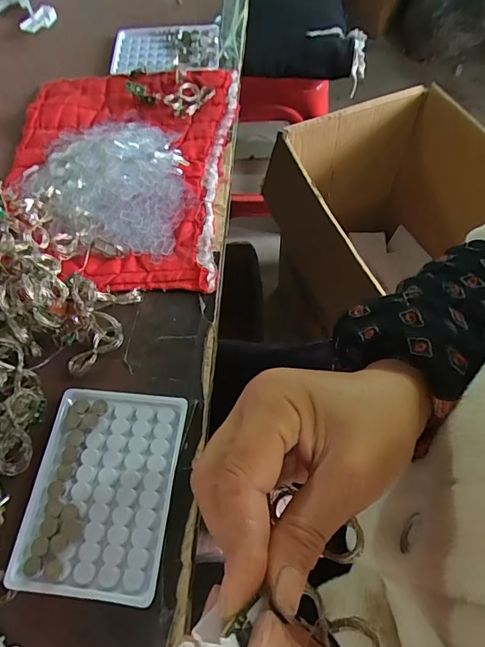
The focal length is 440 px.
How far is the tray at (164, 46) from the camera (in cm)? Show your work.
Endpoints: (112, 52), (219, 46)
Real span ≈ 13.3 cm
Apparent span = √((219 − 112)² + (52 − 46)²) = 107 px
Depth = focal length × real span / apparent span = 440 × 13.3 / 107 = 54.7 cm
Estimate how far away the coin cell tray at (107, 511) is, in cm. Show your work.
Endpoints: (113, 392), (77, 598)
Real span ≈ 14.4 cm
Apparent span = √((113 − 77)² + (598 − 392)²) = 209 px
Depth = focal length × real span / apparent span = 440 × 14.4 / 209 = 30.3 cm
